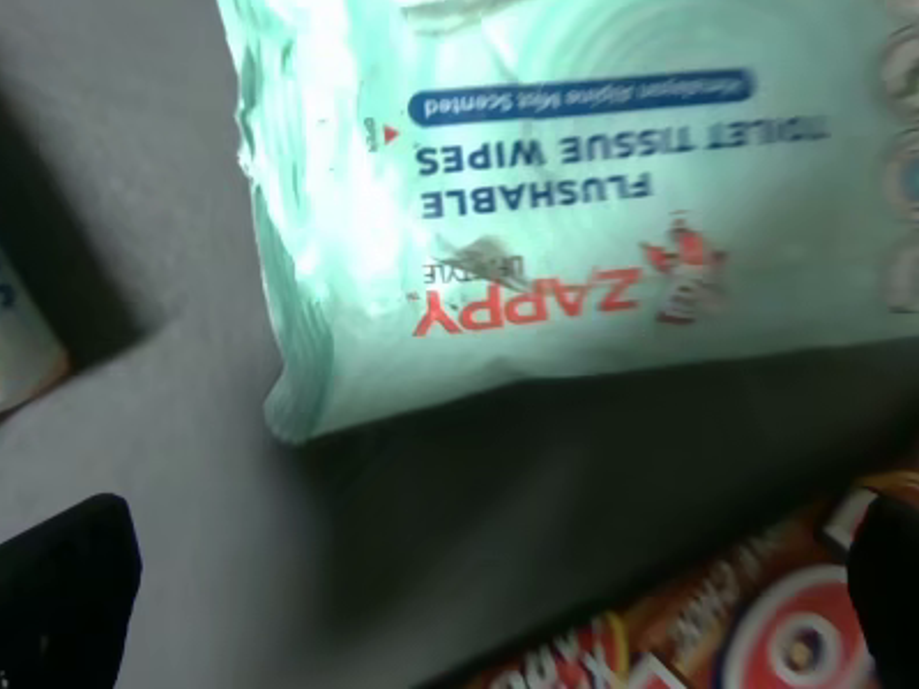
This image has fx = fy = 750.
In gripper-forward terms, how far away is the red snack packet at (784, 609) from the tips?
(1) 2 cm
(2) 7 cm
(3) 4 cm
1

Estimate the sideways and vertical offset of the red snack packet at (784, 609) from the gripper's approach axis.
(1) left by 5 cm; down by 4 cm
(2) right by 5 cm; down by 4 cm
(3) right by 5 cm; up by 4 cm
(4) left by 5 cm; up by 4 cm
2

